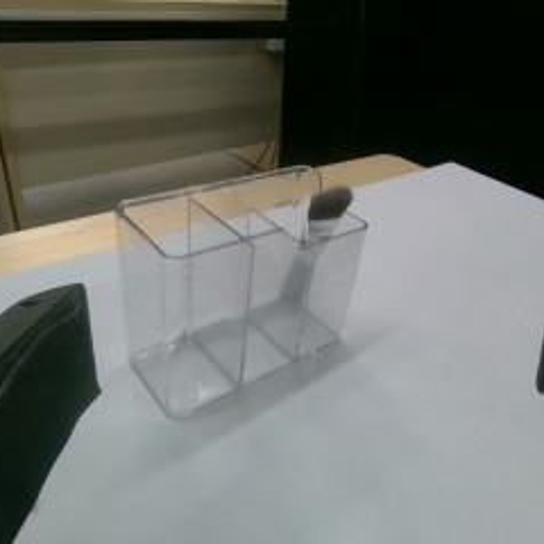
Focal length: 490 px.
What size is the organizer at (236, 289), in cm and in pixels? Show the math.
True size ≈ 13.2 cm
Opposite edges: (125, 314), (356, 268)
Size in the image = sqrt((356 - 125)^2 + (314 - 268)^2) = 236 px
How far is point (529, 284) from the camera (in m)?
0.41
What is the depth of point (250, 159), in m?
2.28
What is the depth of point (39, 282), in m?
0.34
